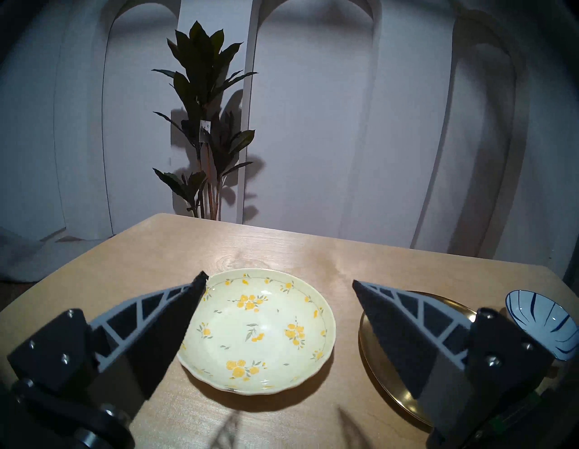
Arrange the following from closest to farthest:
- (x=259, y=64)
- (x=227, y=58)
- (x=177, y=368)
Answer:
(x=177, y=368), (x=227, y=58), (x=259, y=64)

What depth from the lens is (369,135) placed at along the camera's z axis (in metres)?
1.339

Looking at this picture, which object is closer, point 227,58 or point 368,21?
point 227,58

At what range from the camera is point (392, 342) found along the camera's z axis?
7.5 cm

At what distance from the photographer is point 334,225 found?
5.781 feet

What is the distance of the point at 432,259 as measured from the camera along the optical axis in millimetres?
488

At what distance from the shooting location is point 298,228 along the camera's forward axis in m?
1.798

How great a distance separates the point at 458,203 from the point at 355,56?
1363 mm

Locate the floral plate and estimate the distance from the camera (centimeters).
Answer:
(259, 332), 25.0 centimeters

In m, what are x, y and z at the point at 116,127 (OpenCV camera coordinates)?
(-1.390, -0.784, 1.613)

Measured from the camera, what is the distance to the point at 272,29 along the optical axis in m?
1.322

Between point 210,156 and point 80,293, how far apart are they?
1.246 m

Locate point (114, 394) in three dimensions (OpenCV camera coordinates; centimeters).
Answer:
(-5.3, 5.3, 5.3)

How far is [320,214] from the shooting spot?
5.701 ft

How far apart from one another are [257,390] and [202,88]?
1341 mm

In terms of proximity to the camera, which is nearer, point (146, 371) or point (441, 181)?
point (146, 371)

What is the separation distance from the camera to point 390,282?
1.271ft

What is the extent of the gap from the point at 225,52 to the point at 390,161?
1156 mm
